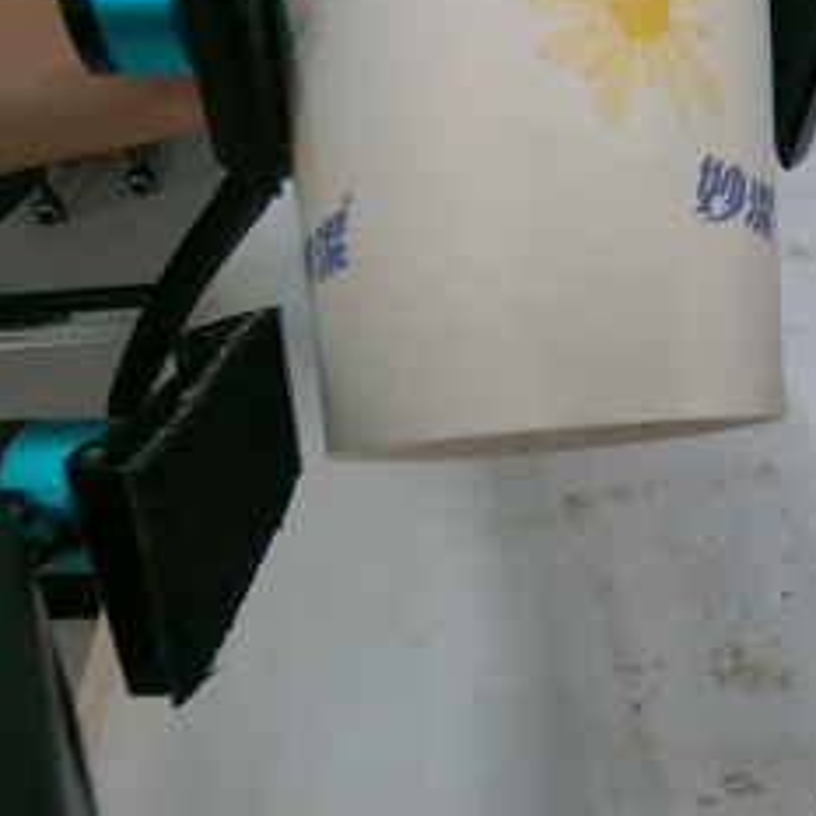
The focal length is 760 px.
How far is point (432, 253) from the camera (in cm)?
8.5
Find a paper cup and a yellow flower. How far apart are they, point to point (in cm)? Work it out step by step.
Paper cup: pixel (537, 162), depth ≈ 8.2 cm
Yellow flower: pixel (632, 36), depth ≈ 8.2 cm
Difference in the image plane ≈ 1.7 cm
Depth difference = 8.2 - 8.2 = 0.0 cm
Straight-line distance = √(difference in the image plane² + depth difference²) = √(1.7² + 0.0²) = 1.7 cm
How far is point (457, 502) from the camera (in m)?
0.26
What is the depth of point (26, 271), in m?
1.66
